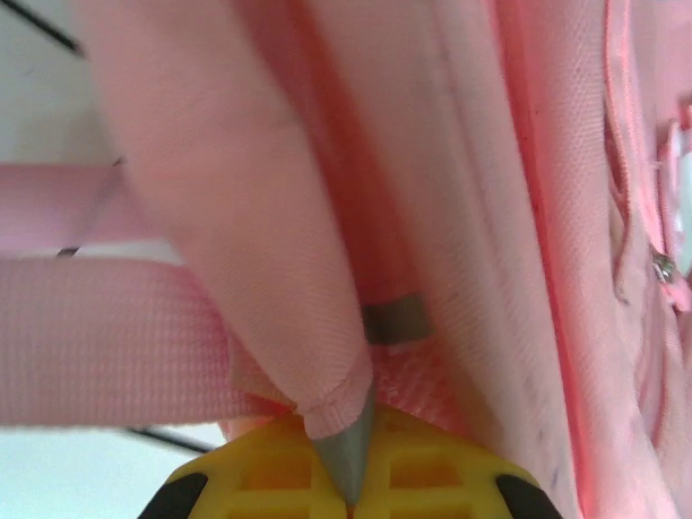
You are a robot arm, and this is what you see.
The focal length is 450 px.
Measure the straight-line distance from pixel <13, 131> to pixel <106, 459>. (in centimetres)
about 10.5 cm
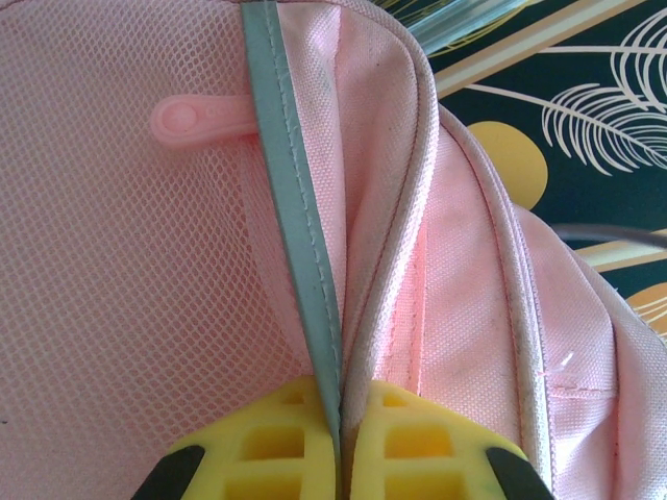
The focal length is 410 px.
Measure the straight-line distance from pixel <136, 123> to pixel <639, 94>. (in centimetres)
about 69.3 cm
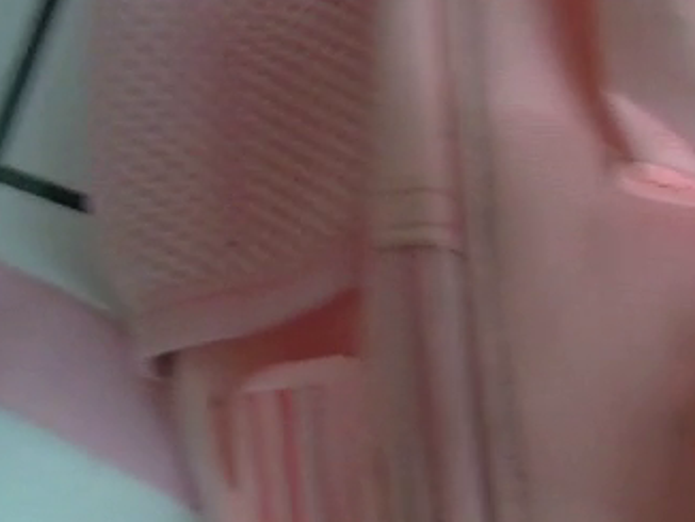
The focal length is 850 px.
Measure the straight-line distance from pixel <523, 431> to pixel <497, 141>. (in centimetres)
about 4.2 cm
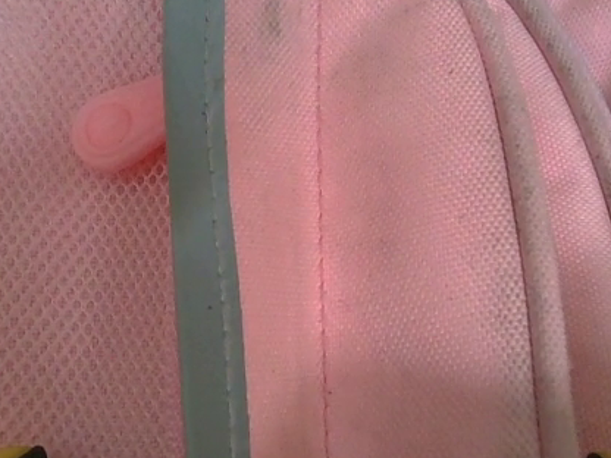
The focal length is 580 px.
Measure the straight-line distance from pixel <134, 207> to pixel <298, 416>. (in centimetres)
about 4.5 cm
